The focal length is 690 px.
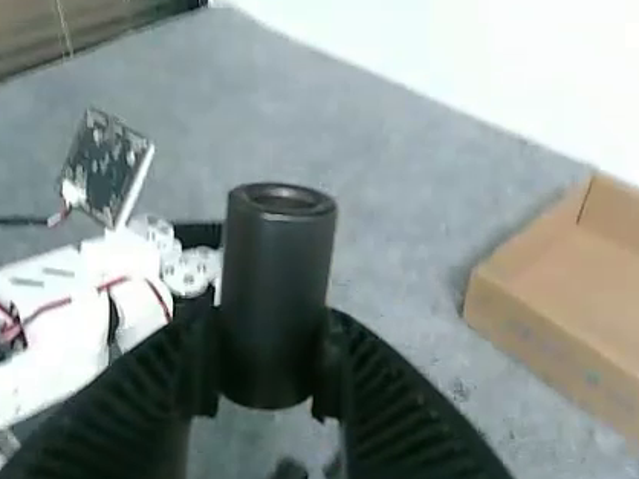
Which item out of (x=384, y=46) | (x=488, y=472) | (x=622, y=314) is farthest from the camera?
(x=384, y=46)

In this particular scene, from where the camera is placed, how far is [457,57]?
63.2 centimetres

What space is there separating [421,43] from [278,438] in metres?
0.41

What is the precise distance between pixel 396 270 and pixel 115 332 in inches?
10.17

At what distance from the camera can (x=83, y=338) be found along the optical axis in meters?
0.27

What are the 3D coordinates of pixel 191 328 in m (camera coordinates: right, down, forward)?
(-0.020, 0.014, 0.108)

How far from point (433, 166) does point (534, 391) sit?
22.5cm

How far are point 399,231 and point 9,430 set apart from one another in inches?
13.00

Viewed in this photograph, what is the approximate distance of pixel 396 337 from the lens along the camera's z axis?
45.9cm

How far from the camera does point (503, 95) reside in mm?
621

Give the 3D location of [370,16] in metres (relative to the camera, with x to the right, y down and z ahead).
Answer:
(0.051, -0.222, 0.676)

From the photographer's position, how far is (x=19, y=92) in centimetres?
67.6

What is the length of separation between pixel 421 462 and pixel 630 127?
53.8cm

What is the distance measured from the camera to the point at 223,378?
11.6 centimetres

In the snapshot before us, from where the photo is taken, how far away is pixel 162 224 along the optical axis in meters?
0.33

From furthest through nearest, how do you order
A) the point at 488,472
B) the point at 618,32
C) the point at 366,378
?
the point at 618,32 → the point at 366,378 → the point at 488,472

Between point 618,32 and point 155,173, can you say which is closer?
point 618,32

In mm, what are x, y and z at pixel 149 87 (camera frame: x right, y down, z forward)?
(-172, -152, 682)

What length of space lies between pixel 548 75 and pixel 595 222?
13.9 cm

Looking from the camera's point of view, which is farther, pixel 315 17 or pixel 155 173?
pixel 315 17

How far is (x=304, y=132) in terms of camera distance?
625mm

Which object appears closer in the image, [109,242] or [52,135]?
[109,242]

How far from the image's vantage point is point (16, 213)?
1.792 ft
